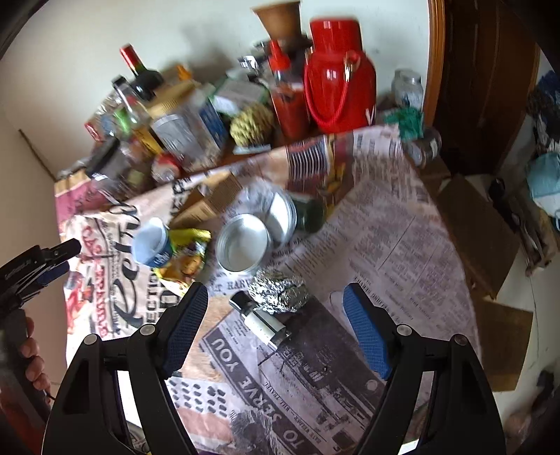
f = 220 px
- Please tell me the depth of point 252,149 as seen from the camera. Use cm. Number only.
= 35.9
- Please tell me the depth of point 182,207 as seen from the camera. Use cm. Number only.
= 29.3
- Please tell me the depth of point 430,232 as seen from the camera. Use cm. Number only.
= 21.3
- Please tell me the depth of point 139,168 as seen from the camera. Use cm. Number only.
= 35.2
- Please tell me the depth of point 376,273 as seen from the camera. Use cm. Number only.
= 21.4
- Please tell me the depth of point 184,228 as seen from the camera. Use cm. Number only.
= 28.8
